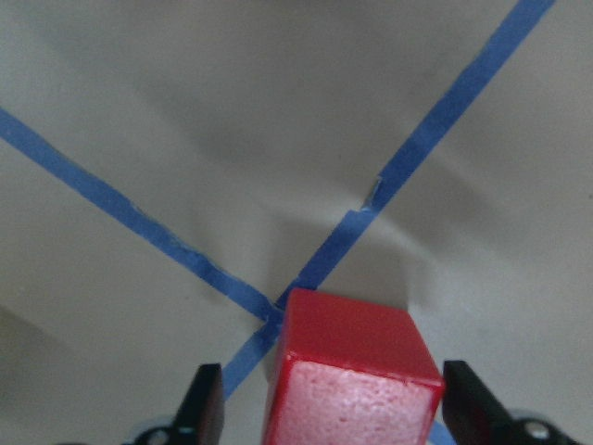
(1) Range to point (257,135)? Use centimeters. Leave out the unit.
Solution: 15.9
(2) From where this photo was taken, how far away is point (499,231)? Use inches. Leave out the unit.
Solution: 6.5
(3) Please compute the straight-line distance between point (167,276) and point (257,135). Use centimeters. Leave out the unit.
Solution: 6.7
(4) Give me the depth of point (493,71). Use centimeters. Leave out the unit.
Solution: 15.1
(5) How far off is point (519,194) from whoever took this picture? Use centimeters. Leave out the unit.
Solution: 16.1
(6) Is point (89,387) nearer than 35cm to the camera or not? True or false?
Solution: True
